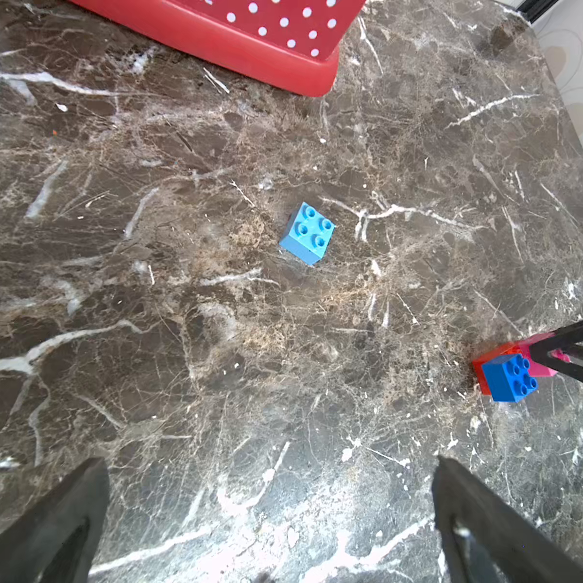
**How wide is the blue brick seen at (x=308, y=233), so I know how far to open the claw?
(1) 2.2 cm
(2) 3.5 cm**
2

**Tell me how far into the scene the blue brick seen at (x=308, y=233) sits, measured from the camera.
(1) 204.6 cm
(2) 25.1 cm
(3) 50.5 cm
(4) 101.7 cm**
2

